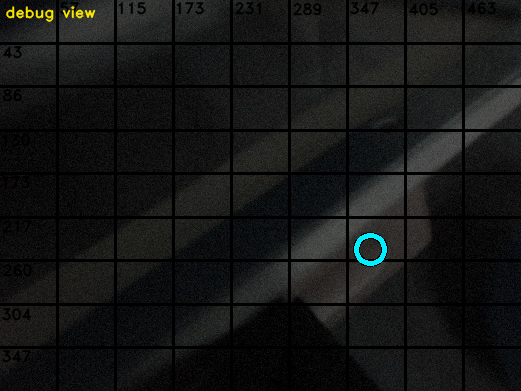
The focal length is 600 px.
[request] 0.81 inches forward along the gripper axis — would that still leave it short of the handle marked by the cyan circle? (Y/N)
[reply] Y
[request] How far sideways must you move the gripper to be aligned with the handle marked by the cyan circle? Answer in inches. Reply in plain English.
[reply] 0.8 inches to the right, roughly.
